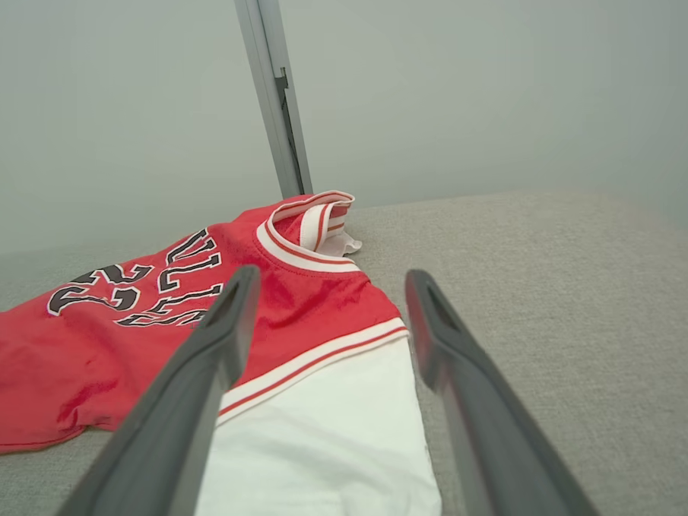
Q1. So how far away from us is pixel (396, 448) in this picture (cm)?
A1. Close to 19 cm.

Q2. camera to pixel (439, 384) distance pls
Report lengths in cm.
A2. Somewhere near 8 cm.

Q3. depth of pixel (241, 217)
Report lengths in cm.
A3. Looks like 34 cm.

Q4. Give me the range from the camera to pixel (208, 164). Report lengths in cm.
A4. It's roughly 71 cm from the lens.

Q5. Which is closer to where the photo was taken from, pixel (619, 157) or pixel (465, 451)?
A5. Pixel (465, 451), it seems.

